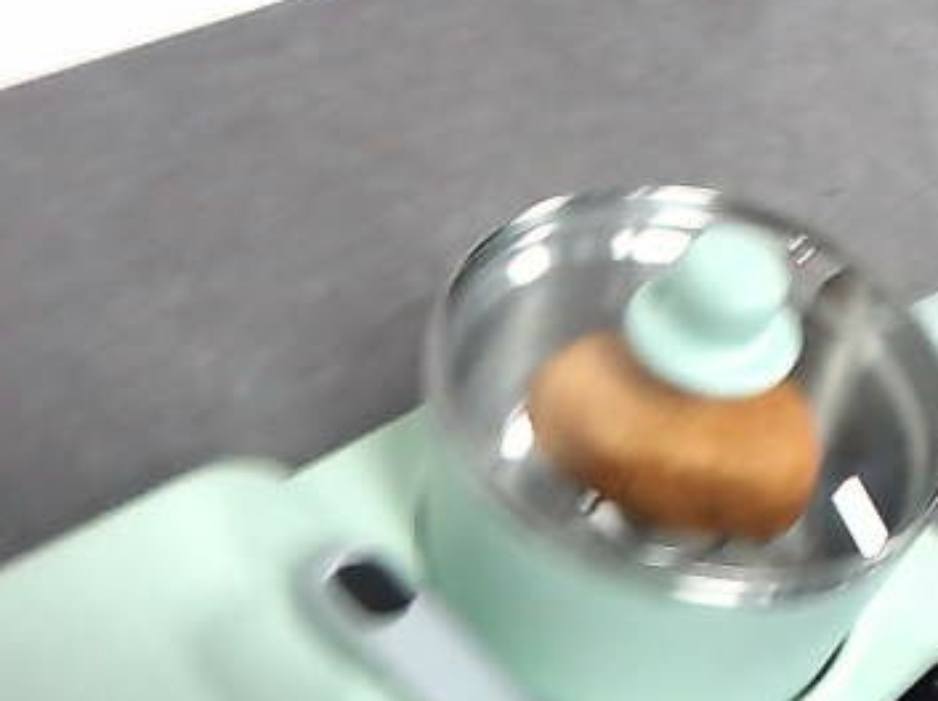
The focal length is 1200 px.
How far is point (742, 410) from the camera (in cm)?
35.6
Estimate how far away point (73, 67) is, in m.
0.615
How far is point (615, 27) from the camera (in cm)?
71.8
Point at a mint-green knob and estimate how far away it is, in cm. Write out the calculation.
Location: (713, 327)
Edge pixels: (663, 378), (784, 266)
Span in pixels = √((784 - 663)² + (378 - 266)²) = 165 px
Real span ≈ 4.4 cm
Distance = focal length · real span / span in pixels = 1200 · 4.4 / 165 = 32.0 cm
